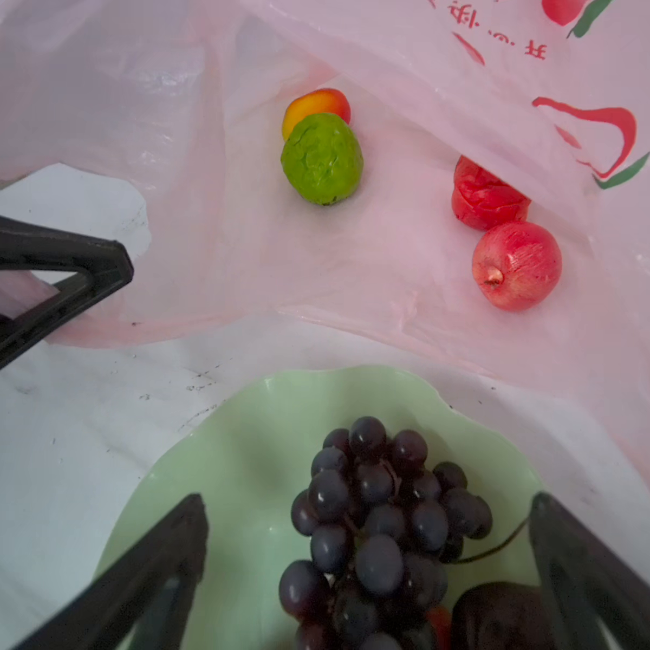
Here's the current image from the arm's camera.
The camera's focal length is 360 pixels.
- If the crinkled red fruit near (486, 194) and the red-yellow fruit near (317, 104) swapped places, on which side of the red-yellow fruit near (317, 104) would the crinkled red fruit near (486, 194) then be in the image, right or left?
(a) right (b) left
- b
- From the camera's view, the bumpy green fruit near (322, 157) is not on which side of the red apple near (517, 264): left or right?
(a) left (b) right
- b
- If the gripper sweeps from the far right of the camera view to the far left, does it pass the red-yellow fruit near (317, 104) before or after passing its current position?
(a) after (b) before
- a
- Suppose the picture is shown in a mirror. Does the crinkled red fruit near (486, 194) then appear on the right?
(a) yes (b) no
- b
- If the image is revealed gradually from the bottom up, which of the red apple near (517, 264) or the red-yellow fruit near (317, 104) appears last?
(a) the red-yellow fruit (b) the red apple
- a
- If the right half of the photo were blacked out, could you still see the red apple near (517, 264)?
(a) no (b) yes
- a
